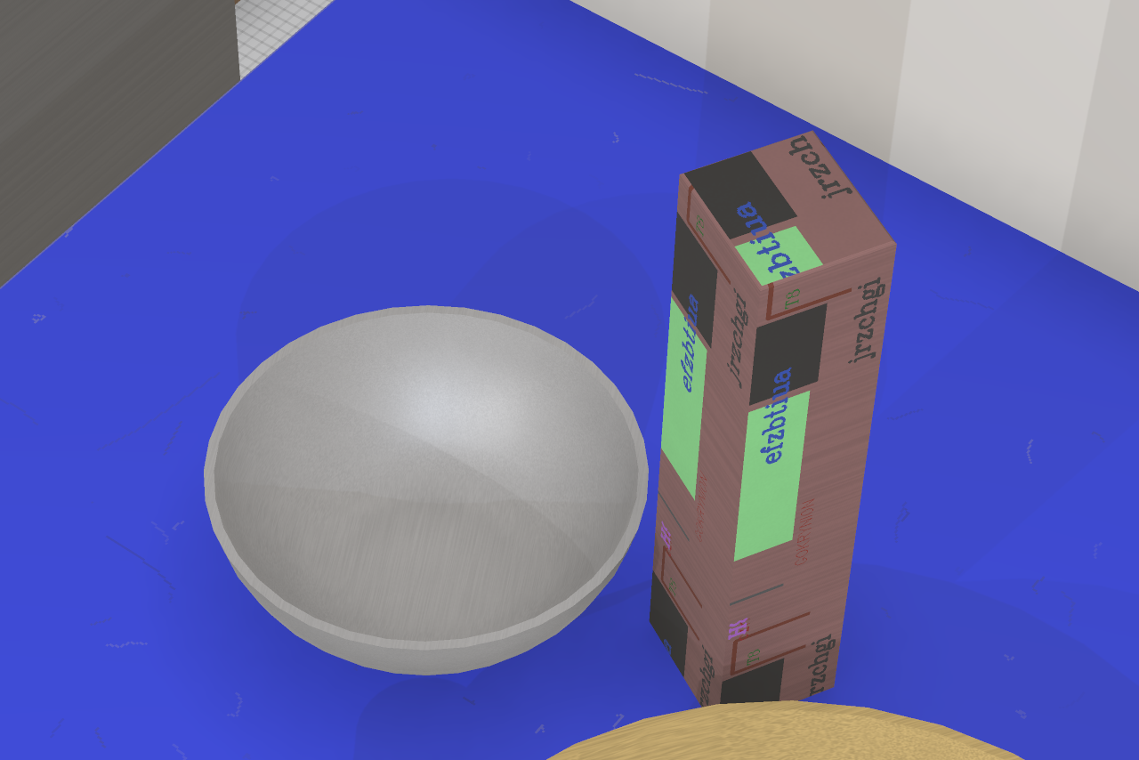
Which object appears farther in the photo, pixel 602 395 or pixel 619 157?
pixel 619 157

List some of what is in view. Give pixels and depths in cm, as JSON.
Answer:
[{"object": "box", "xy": [766, 419], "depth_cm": 85.7}]

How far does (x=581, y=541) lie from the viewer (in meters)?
0.986

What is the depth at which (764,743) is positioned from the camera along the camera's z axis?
0.914 m

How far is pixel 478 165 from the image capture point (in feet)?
3.639

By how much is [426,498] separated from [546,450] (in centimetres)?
4.0

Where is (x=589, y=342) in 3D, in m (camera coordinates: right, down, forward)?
(0.006, -0.012, 1.058)

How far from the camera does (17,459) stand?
102.1cm

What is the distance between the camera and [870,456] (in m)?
1.030

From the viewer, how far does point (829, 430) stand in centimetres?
87.3

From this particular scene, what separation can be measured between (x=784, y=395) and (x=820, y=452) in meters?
0.033

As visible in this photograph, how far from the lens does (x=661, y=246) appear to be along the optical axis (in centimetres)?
108.7

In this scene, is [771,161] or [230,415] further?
[230,415]

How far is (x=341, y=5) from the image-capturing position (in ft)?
3.803

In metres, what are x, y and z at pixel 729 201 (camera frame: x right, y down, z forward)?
(0.040, -0.045, 0.834)

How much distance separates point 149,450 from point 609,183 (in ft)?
0.612

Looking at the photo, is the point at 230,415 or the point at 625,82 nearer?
the point at 230,415

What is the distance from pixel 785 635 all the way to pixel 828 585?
2.1 cm
